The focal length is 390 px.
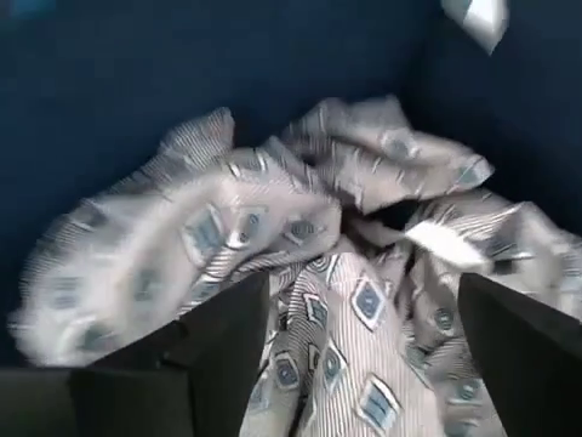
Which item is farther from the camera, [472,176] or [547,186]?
[547,186]

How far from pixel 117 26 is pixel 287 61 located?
86mm

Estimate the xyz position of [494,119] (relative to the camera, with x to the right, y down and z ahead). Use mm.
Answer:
(133, -65, 248)

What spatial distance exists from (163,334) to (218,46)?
14.0 centimetres

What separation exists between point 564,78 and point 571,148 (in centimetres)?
4.1

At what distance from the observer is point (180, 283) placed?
149mm

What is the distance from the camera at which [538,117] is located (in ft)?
0.715

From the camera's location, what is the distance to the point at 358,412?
5.64 inches

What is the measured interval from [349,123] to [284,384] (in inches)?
5.19

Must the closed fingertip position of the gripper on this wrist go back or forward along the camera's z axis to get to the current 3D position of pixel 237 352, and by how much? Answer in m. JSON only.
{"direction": "back", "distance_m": 0.026}

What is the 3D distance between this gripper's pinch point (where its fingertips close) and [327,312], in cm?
5.2

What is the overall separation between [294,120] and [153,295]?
0.146 meters

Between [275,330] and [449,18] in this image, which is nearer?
[275,330]

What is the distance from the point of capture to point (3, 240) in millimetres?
184

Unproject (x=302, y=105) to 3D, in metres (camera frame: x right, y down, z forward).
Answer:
(0.007, -0.069, 0.242)

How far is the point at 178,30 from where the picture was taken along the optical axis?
0.521ft

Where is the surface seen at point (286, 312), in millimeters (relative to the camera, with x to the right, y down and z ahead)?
(-1, 38, 163)

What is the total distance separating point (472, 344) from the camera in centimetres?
9.3

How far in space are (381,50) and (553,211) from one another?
0.152m

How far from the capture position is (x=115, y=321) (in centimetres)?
13.9

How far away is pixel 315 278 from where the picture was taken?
16.3 cm

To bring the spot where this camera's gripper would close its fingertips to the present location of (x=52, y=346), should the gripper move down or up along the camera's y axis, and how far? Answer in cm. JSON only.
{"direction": "down", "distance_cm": 2.3}

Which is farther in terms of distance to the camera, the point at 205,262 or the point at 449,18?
the point at 449,18

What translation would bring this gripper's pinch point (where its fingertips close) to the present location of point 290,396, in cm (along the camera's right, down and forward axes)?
(-2.1, 5.0, 4.8)

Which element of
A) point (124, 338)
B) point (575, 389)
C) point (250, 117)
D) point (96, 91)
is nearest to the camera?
point (575, 389)

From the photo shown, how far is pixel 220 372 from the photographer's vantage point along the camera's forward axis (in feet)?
0.238

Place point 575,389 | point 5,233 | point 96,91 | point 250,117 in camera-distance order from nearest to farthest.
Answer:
point 575,389 < point 96,91 < point 5,233 < point 250,117
